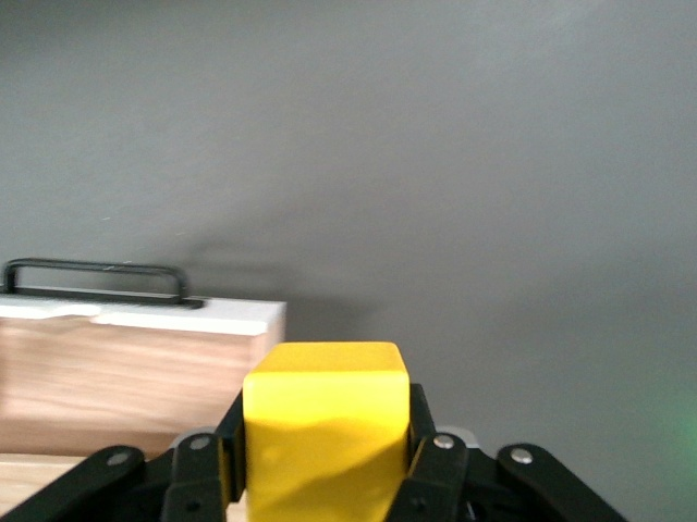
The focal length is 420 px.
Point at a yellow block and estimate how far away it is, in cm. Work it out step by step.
Position in the image: (325, 402)
Edges: (245, 432), (406, 432)
Apparent size = 406 - 245 = 161 px
Real size ≈ 4.8 cm
Distance = focal length × real size / apparent size = 420 × 4.8 / 161 = 12.5 cm
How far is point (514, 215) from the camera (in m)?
0.505
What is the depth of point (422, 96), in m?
0.487
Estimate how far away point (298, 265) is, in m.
0.515
